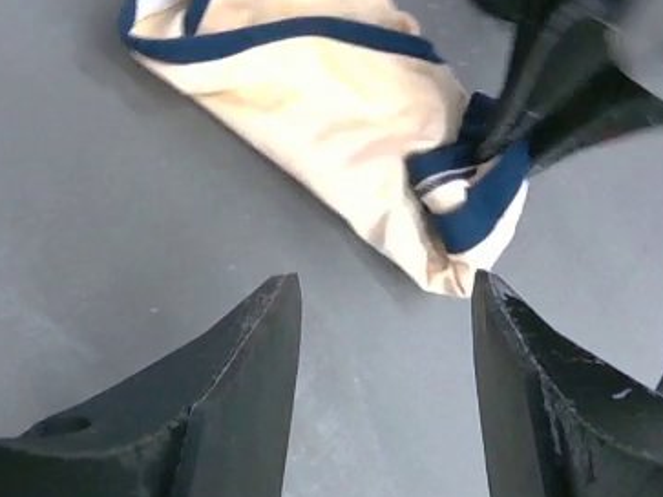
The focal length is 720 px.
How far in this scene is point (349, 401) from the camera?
0.23 metres

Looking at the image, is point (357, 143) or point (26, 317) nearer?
point (26, 317)

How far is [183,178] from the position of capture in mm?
225

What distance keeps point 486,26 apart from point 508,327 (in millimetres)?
247

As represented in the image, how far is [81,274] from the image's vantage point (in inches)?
7.92

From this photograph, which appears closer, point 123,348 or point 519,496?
point 519,496

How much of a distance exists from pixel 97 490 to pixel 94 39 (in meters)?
0.20

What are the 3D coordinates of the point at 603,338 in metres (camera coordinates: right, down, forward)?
(0.120, 0.040, 0.309)

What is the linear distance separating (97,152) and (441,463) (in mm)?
151

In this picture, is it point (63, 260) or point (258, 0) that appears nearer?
point (63, 260)

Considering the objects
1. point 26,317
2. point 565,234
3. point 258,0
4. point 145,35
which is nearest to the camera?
point 26,317

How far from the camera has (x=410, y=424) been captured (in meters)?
0.24

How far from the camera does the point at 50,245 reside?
0.20 m

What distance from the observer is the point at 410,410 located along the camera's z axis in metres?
0.25

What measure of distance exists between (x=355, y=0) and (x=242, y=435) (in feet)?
0.63

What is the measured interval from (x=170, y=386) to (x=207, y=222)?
13.8 cm

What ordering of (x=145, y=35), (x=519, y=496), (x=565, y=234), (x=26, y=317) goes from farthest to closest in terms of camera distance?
(x=565, y=234) → (x=145, y=35) → (x=26, y=317) → (x=519, y=496)

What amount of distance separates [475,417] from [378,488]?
0.160ft

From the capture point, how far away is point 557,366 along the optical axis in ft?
0.31

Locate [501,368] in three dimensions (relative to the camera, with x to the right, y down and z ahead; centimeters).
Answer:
(2.6, 1.8, 11.0)

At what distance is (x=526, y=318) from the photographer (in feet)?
0.37

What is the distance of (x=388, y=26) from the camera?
0.25 metres

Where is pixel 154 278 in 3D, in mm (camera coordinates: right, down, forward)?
(-51, 8, 212)
